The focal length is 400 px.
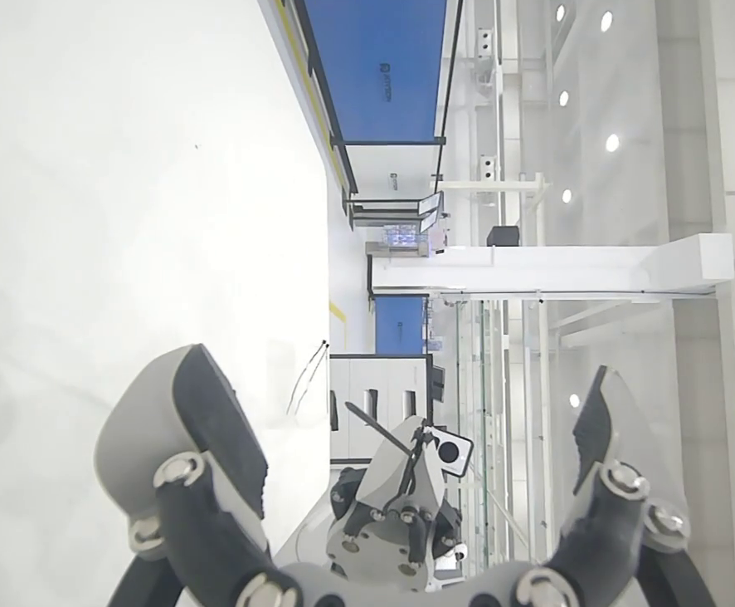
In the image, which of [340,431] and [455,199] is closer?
[340,431]

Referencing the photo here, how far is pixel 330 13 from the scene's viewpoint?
2241 millimetres

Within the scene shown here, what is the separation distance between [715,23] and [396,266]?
9.981 feet

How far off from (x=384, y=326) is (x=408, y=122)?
2127 millimetres

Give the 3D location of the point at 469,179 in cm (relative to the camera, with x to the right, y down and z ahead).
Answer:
(124.4, -148.8, 469.0)

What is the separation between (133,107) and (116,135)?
2.5 cm

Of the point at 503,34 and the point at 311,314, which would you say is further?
the point at 503,34

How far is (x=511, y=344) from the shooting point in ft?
15.421

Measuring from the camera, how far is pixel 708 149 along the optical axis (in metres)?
2.685

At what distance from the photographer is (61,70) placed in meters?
0.183

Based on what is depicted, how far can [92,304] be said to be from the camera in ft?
0.633

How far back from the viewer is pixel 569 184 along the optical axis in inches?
164.80

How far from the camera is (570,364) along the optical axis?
4118 mm

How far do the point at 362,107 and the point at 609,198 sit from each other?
247.6 cm

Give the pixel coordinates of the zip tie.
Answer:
(380, 428)

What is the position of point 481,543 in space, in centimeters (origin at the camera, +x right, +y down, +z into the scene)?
(144.3, 305.2, 439.7)

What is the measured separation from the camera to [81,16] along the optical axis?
0.639 feet

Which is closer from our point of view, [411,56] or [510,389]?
[411,56]
